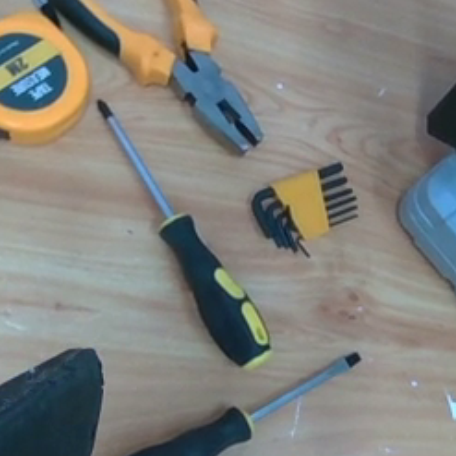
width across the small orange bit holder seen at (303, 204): 4 centimeters
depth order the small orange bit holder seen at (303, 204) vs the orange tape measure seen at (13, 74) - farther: the small orange bit holder
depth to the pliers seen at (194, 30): 38 centimeters
